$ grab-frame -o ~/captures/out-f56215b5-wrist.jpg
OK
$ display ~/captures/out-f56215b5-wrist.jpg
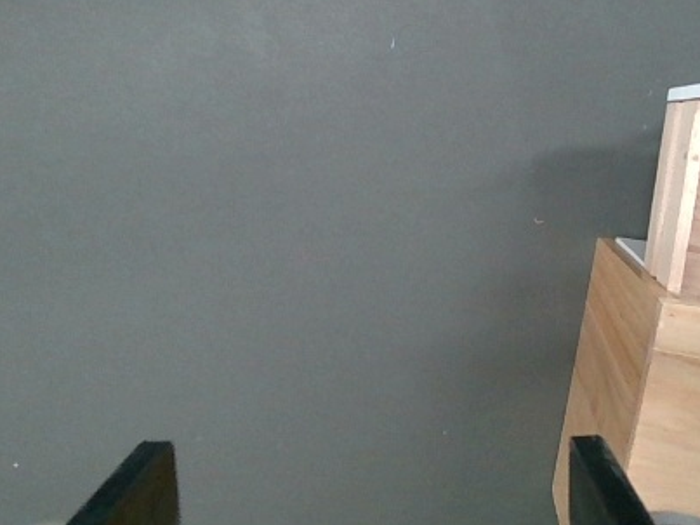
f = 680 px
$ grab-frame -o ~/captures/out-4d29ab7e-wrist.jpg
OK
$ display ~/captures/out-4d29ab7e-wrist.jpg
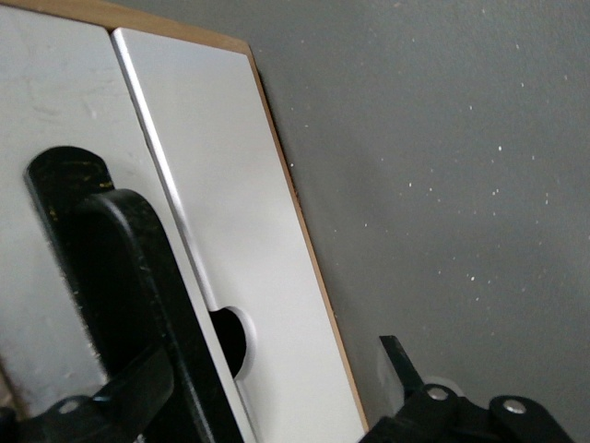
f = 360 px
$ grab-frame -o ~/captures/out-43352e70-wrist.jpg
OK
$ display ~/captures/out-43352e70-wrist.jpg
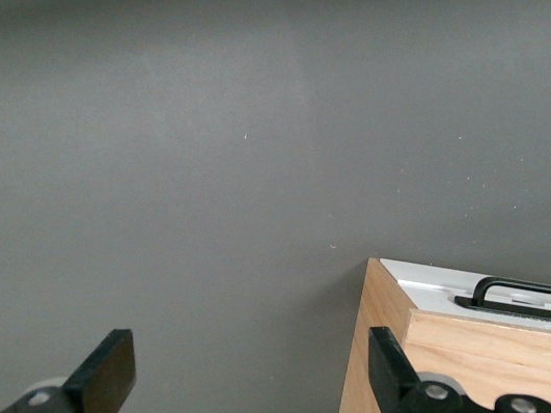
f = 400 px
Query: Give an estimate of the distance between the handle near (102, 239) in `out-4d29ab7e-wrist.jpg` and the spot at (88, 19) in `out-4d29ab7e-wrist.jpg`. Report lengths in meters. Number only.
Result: 0.094
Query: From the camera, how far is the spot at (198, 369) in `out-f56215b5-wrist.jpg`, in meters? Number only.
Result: 0.682
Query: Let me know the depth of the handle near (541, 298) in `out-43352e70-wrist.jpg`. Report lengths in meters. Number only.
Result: 0.434
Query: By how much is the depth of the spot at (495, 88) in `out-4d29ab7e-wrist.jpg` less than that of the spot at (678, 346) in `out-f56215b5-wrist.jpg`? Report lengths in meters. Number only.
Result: 0.196
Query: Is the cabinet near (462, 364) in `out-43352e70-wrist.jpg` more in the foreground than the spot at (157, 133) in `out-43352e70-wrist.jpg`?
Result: yes
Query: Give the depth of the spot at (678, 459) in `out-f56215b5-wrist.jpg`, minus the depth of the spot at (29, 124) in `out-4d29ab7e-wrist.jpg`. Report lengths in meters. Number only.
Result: 0.283
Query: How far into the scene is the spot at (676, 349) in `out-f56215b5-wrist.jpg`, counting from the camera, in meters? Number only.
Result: 0.389
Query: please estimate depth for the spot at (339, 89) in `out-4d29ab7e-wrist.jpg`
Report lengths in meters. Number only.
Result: 0.231
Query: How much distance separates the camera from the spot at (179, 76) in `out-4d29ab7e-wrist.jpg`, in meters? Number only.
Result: 0.180
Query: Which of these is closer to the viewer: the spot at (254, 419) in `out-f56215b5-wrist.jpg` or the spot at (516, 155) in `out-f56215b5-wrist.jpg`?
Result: spot at (516, 155) in `out-f56215b5-wrist.jpg`
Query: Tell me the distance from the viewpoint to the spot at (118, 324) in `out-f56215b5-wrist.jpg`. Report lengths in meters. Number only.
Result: 0.685
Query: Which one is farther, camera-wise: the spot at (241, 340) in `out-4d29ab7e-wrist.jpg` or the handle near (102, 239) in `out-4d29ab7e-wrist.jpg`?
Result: spot at (241, 340) in `out-4d29ab7e-wrist.jpg`
